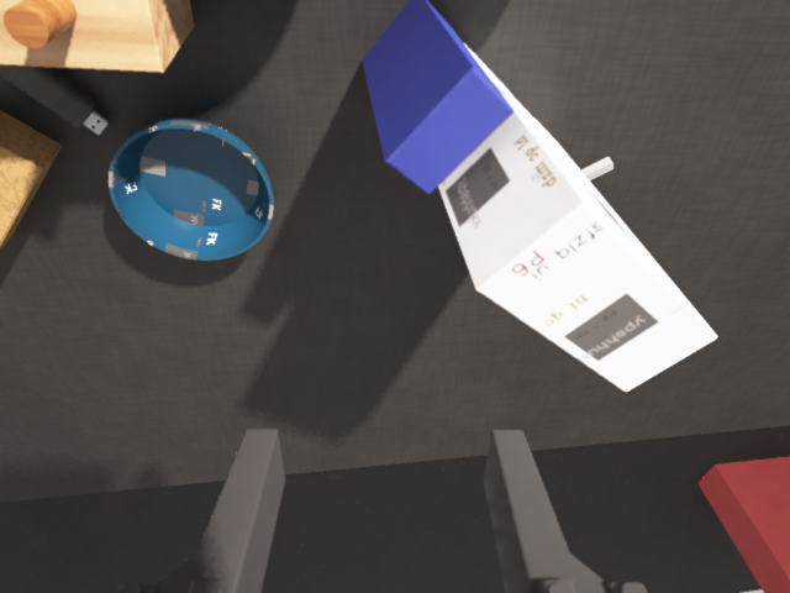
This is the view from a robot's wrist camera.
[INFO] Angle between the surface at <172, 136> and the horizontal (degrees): 1 deg
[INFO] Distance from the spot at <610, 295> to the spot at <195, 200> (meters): 0.19 metres
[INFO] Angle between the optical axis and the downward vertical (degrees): 43 deg
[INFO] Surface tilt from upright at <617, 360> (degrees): 90 deg
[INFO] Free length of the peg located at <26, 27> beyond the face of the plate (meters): 0.02 metres
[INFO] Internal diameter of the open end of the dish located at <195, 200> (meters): 0.06 metres
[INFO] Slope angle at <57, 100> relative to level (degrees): 0 deg
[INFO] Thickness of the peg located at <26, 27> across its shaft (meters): 0.01 metres
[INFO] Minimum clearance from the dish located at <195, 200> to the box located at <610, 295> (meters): 0.07 metres
